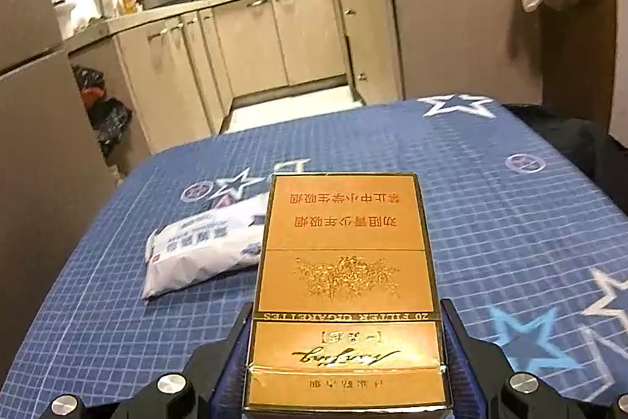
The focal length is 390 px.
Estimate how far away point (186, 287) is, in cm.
30.6
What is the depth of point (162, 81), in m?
1.242
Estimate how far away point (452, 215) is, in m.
0.333
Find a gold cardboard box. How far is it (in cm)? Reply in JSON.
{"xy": [345, 344], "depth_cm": 9.9}
